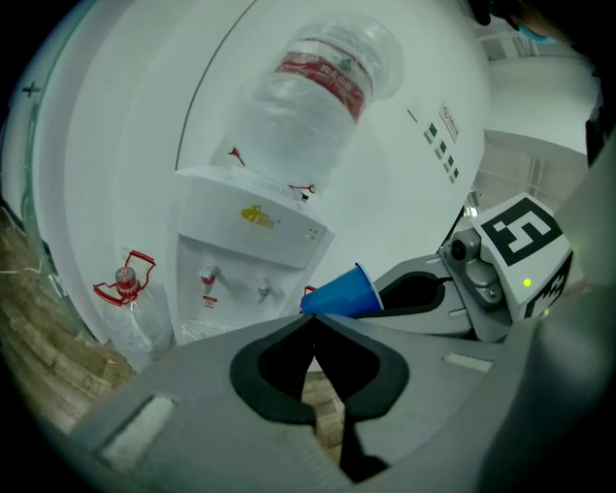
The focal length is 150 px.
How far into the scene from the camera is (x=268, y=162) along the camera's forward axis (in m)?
0.244

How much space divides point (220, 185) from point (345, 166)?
44.2 cm

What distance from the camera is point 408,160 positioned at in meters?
0.526

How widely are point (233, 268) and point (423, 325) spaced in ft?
1.030

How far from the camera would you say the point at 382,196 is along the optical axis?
58.1 cm

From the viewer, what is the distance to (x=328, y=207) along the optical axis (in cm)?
53.6

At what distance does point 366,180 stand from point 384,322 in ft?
1.821

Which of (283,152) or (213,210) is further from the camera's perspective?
(283,152)

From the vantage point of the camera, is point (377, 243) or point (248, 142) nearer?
point (248, 142)

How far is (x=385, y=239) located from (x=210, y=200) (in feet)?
2.505

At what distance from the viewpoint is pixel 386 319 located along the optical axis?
10.4 cm

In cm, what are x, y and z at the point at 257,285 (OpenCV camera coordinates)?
(-11.7, 9.1, 32.4)

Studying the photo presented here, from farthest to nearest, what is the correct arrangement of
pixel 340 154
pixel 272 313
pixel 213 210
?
pixel 272 313 → pixel 340 154 → pixel 213 210

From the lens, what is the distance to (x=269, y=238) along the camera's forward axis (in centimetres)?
23.9

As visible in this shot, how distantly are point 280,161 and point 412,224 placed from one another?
0.813 meters

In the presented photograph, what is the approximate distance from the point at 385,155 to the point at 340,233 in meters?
0.374

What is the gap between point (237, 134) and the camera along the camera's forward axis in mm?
221

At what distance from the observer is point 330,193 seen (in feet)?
1.680

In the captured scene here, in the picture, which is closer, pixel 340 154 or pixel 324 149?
pixel 324 149

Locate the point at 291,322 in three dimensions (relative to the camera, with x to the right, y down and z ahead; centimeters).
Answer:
(-1.1, 5.2, 9.3)

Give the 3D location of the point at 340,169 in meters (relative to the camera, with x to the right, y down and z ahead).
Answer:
(0.113, -0.274, 0.476)

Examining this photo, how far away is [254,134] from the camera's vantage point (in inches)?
8.22

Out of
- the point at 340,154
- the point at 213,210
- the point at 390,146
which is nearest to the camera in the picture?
the point at 213,210
